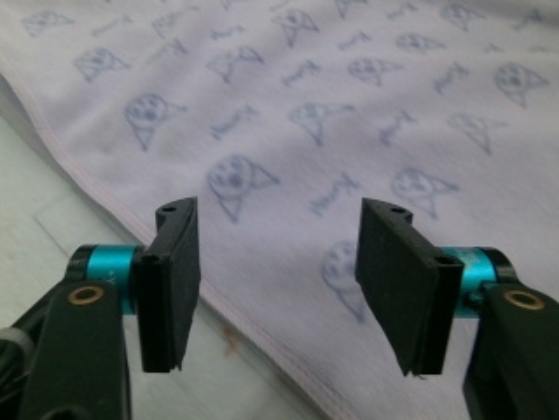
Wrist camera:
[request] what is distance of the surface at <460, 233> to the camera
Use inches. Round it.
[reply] roughly 7 inches
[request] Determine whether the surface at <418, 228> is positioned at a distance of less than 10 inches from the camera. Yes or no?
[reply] yes
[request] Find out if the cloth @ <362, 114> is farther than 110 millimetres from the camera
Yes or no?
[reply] yes
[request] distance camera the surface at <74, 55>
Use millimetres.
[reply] roughly 196 millimetres
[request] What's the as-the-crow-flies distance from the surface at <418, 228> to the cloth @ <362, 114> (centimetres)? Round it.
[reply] roughly 7 centimetres
